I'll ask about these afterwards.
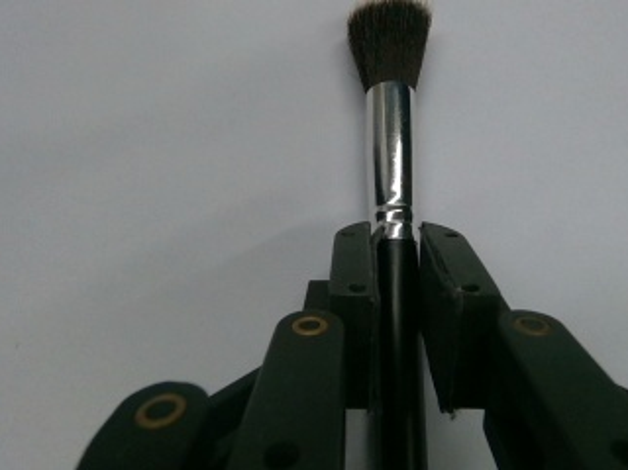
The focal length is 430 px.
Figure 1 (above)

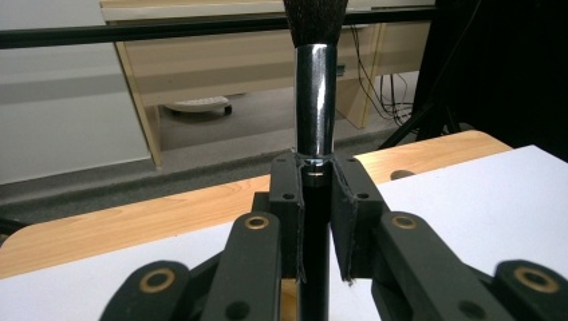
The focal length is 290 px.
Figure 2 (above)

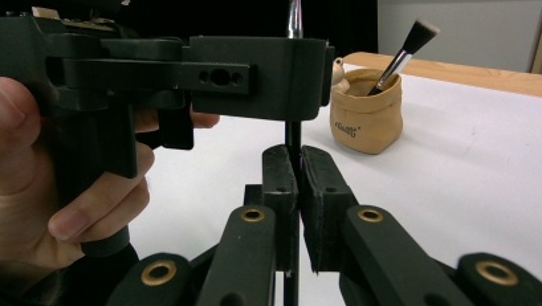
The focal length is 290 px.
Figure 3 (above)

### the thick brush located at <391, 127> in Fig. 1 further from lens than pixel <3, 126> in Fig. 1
no

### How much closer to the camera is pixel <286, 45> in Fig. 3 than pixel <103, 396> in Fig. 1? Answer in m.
0.025

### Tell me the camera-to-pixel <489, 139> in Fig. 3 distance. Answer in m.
0.304

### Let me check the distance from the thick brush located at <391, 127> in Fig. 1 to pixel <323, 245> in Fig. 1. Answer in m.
0.036

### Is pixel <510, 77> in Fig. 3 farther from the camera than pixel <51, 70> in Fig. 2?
no

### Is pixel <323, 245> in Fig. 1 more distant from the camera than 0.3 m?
no

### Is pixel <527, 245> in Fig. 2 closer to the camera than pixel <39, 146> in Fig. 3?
no

